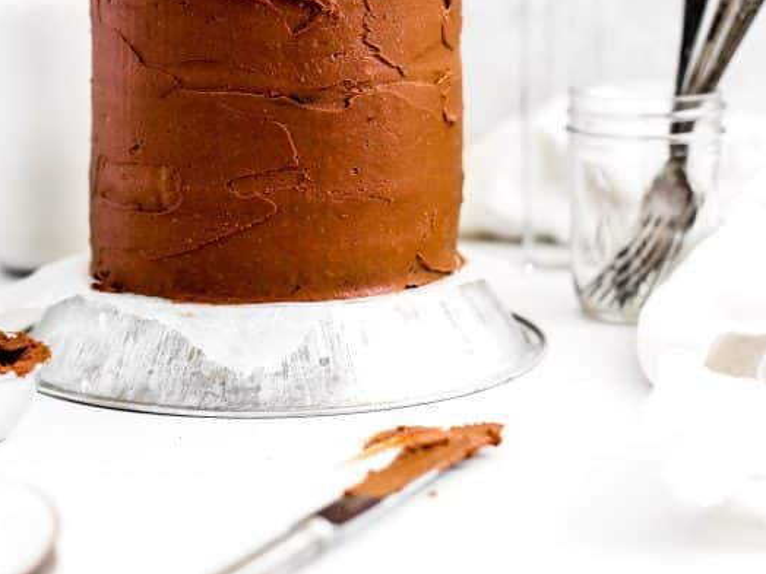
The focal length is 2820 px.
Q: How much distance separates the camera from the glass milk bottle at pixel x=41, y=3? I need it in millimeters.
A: 1419 millimeters
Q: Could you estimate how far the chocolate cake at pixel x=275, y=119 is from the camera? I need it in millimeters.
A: 1181 millimeters
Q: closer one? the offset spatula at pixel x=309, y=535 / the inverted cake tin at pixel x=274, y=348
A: the offset spatula
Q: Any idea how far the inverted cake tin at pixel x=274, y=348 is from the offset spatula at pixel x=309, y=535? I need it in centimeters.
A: 20.0 centimeters
